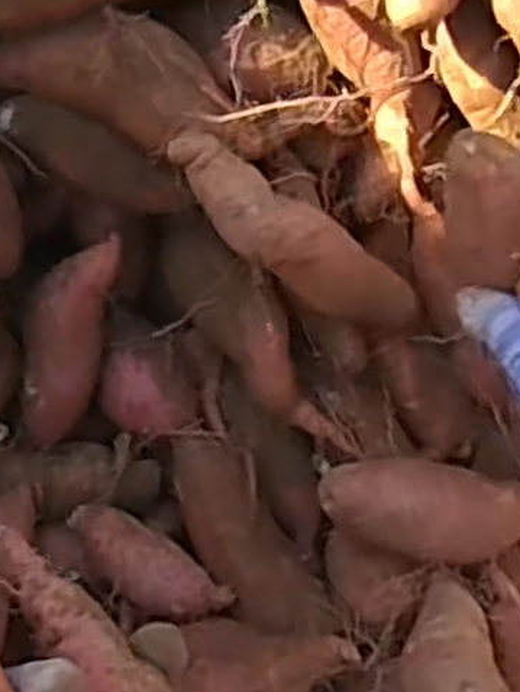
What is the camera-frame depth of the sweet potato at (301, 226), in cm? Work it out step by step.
Edges: (166, 146), (404, 328)
Real size parallel to the image plane: about 13.7 cm
Size in pixels = sqrt((404 - 166)^2 + (328 - 146)^2) = 300 px
Focal length: about 1020 px
Depth = focal length * real size / size in pixels = 1020 * 13.7 / 300 = 46.6 cm
